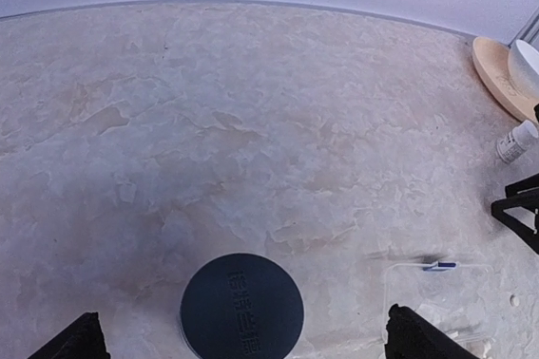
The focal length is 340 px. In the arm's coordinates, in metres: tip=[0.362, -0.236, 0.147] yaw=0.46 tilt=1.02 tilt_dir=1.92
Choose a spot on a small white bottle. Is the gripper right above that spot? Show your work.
Small white bottle: pixel (522, 137)
Where the gripper would land: (230, 337)
Gap right in the image ~ 0.372 m
Gap up in the image ~ 0.184 m
Image right, in the arm's axes = (cos(yaw), sin(yaw)) = (cos(0.46), sin(0.46)) = (0.896, 0.444)
Image up, in the arm's axes = (-sin(yaw), cos(yaw)) = (-0.444, 0.896)
Move = gap right * image right + gap up * image up = 0.372 * (0.896, 0.444) + 0.184 * (-0.444, 0.896) = (0.252, 0.330) m
New position = tip + move = (0.362, -0.236) + (0.252, 0.330) = (0.614, 0.094) m
Distance to move = sqrt(0.252**2 + 0.330**2) = 0.415 m
Lined up (within 0.02 m)? 0.415 >= 0.02, so no
